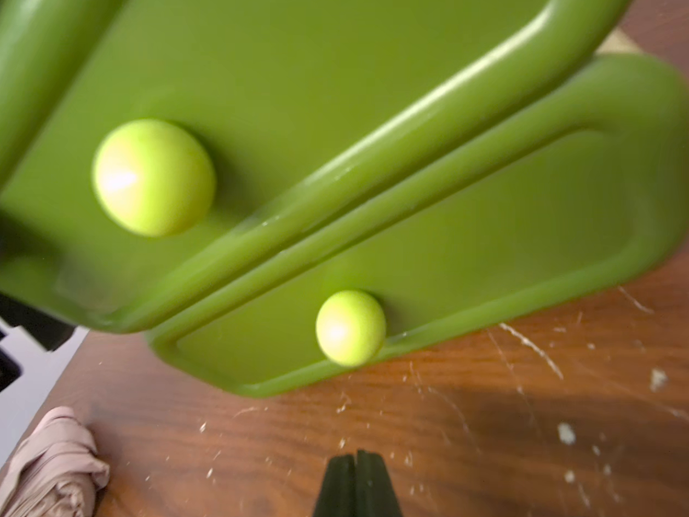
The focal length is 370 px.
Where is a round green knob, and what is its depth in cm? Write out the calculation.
Location: (153, 168)
Edge pixels: (101, 203), (205, 151)
Span in pixels = √((205 − 101)² + (203 − 151)²) = 116 px
True span ≈ 2.4 cm
Depth = focal length × true span / span in pixels = 370 × 2.4 / 116 = 7.7 cm
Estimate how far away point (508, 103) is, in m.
0.073
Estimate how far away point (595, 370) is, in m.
0.108
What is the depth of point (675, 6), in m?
0.157
